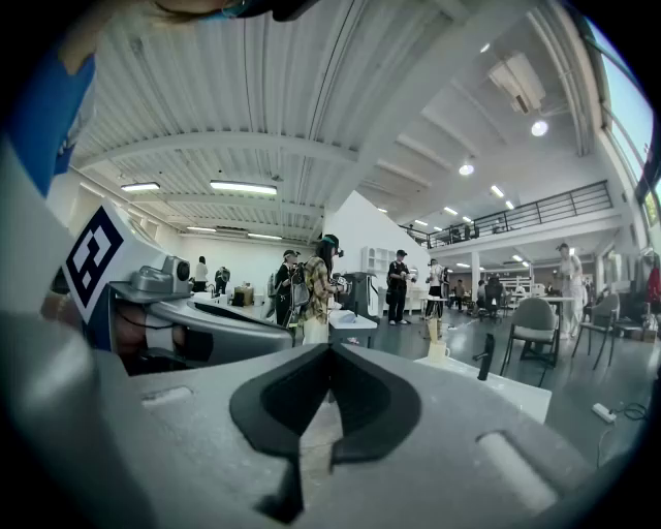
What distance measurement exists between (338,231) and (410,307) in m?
3.07

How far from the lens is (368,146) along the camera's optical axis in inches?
61.21

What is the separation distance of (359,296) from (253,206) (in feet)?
10.07

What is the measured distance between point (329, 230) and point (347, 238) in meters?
0.92

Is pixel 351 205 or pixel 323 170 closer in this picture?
pixel 323 170

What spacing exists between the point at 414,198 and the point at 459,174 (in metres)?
2.87

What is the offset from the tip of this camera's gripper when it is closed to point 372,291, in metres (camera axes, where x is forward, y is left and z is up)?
(2.803, -0.763, -0.436)

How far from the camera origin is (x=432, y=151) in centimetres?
488.3

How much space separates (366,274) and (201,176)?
3678 mm

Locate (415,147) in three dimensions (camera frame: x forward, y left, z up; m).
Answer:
(4.891, -3.306, 4.758)

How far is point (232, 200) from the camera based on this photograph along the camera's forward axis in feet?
10.07

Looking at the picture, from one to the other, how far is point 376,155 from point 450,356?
105.30 inches

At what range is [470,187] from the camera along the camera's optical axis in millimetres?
4955

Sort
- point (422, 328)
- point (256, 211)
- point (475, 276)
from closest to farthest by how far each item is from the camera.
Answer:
point (422, 328), point (256, 211), point (475, 276)

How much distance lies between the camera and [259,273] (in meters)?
4.83

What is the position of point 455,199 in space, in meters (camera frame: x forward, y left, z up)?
(5.708, -5.619, 3.036)

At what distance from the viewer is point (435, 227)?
25.454 feet

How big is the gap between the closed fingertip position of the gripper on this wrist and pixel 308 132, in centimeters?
222.9

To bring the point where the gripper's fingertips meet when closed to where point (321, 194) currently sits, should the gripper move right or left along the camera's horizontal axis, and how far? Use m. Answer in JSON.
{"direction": "left", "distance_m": 0.224}

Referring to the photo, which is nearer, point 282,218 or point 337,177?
point 337,177

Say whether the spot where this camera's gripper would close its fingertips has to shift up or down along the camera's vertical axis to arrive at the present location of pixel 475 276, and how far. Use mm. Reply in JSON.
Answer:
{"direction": "down", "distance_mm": 325}

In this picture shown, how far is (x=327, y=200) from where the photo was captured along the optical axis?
10.684 feet

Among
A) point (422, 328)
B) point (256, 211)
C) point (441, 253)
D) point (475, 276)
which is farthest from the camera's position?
point (441, 253)

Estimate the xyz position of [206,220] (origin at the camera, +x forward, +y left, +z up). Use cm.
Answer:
(410.3, 407.9, 147.5)

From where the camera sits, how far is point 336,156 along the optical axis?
1.77 meters

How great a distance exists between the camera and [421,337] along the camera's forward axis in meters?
2.35

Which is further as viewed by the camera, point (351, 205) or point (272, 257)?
point (272, 257)
